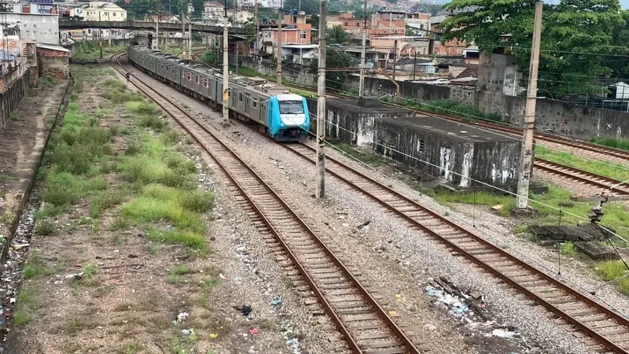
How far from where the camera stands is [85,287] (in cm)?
1095

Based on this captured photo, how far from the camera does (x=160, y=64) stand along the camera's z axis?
5378 centimetres

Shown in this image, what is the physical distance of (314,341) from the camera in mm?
9414

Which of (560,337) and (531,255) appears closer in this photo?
(560,337)

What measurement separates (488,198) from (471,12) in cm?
2365

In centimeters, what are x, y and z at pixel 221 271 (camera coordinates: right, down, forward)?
(-185, 187, 1215)

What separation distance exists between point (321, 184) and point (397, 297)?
7243 mm

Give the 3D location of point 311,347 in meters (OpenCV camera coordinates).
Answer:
(-0.04, 2.56, 9.22)

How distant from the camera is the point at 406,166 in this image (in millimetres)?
22297

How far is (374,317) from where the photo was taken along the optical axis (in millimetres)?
10219

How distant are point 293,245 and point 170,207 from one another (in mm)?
3992

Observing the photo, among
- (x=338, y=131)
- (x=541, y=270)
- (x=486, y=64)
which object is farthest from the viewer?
(x=486, y=64)

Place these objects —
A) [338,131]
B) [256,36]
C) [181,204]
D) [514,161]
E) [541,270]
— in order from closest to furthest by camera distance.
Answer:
[541,270] → [181,204] → [514,161] → [338,131] → [256,36]

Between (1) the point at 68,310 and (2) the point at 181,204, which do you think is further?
(2) the point at 181,204

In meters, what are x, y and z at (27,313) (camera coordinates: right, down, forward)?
(-4.60, 2.19, 9.82)

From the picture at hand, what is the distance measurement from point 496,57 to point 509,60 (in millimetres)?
842

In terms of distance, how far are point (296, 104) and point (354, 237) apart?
13.2 metres

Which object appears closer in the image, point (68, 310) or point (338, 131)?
point (68, 310)

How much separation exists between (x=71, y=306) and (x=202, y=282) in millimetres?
2342

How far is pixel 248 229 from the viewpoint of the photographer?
582 inches

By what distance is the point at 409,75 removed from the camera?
57969mm

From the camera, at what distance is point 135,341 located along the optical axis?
9.03 meters

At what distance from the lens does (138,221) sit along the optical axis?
14930mm
